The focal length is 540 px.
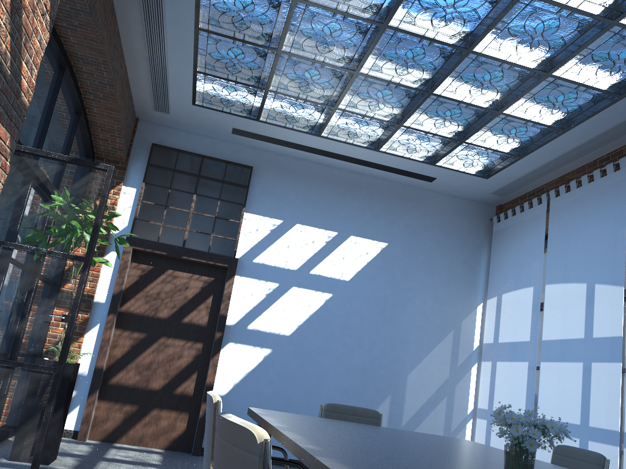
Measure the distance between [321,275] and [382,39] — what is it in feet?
11.1

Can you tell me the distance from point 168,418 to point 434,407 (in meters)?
3.45

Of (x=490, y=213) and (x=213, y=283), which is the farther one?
(x=490, y=213)

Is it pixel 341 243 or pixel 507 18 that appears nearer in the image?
pixel 507 18

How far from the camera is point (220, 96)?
6.15 m

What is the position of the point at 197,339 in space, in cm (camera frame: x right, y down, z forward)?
(-145, 105, 679)

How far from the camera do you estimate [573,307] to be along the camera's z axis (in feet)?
19.2

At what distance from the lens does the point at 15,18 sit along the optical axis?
9.19 feet

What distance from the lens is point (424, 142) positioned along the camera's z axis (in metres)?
6.45

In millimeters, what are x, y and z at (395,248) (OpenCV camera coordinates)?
(1157, -101, 7567)

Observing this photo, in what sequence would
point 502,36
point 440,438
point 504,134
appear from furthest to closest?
point 504,134 > point 502,36 > point 440,438

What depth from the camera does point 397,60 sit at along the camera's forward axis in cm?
494

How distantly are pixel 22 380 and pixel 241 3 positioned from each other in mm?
3408

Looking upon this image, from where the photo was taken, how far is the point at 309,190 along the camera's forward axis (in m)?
7.43

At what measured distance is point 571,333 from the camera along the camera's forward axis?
19.0 ft

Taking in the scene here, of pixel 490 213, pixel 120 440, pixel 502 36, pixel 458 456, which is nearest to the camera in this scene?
pixel 458 456

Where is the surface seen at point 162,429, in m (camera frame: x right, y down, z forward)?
(-1.81, 2.08, 6.50)

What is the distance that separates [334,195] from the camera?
750 centimetres

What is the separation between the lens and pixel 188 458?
614 cm

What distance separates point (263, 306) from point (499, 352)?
10.3 feet

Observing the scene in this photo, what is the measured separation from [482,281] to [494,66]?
3708mm

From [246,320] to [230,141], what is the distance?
2.41 m

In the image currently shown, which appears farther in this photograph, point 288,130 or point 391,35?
point 288,130
